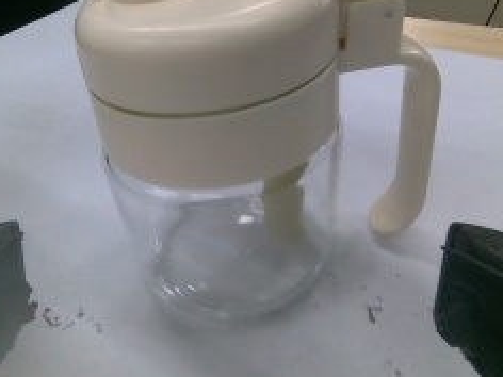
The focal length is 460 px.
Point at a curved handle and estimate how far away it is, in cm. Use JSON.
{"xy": [399, 205], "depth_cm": 18.5}
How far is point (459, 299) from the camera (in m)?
0.085
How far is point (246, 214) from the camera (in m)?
0.147
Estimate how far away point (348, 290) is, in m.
0.181
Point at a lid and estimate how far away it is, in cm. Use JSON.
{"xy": [205, 39], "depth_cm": 10.7}
